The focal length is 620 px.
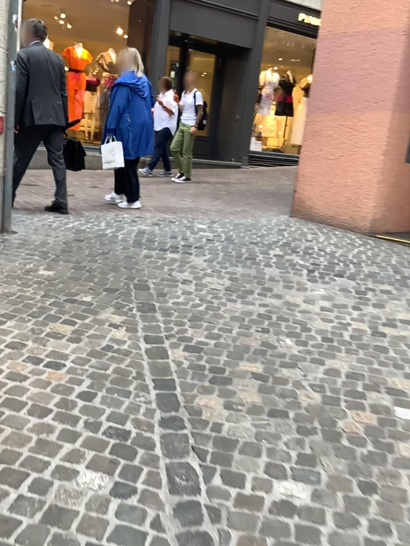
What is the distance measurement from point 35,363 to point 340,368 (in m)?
1.50

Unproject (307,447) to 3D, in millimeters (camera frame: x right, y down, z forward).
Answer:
(404, 684, 2438)

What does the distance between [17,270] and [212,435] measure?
2144mm

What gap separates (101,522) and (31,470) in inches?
13.1

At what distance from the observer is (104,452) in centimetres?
224

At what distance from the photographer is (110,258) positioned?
460 cm

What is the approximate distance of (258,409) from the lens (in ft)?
8.86

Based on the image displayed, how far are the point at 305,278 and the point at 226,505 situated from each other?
8.62 ft

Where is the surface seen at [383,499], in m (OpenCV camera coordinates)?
(0.62, 0.79, 2.16)

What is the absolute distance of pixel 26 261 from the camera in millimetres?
4271

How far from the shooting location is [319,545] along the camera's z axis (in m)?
1.91

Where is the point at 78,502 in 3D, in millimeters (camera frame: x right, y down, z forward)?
(-403, 732, 1950)

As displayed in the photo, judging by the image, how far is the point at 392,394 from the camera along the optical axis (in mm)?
2925

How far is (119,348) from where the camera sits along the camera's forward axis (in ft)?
10.3

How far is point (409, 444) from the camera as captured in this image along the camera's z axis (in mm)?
2526

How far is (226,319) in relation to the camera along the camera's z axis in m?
3.66
